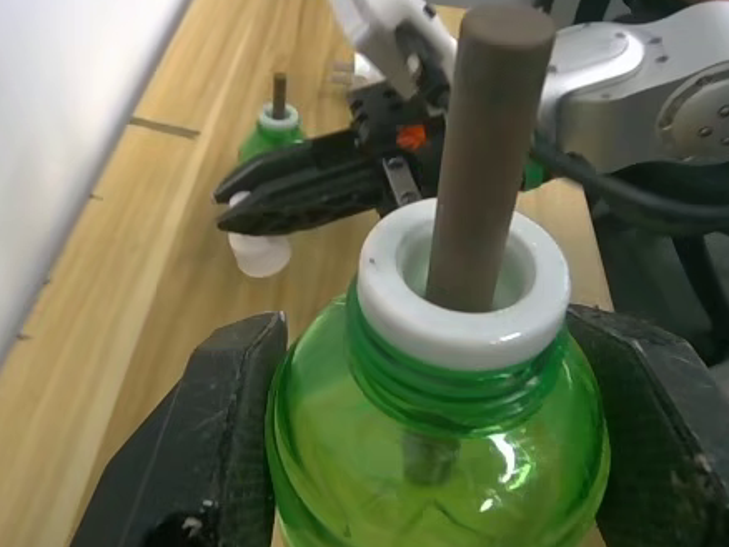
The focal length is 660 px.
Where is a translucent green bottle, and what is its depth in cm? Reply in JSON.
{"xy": [438, 446], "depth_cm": 7.0}
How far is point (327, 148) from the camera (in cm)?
27.9
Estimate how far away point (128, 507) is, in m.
0.060
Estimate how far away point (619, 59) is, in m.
0.270
